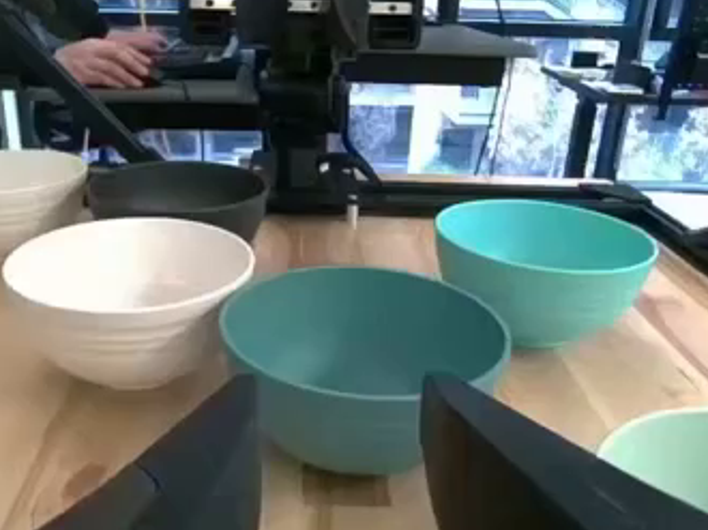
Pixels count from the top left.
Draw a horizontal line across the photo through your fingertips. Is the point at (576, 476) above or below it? The point at (576, 476) appears below the fingertips in the photo.
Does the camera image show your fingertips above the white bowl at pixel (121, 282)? No.
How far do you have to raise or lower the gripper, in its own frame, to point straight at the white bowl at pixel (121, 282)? In the gripper frame, the vertical correction needed to align with the white bowl at pixel (121, 282) is 12 cm down.
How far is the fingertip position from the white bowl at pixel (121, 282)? The distance from the fingertips to the white bowl at pixel (121, 282) is 41 cm.
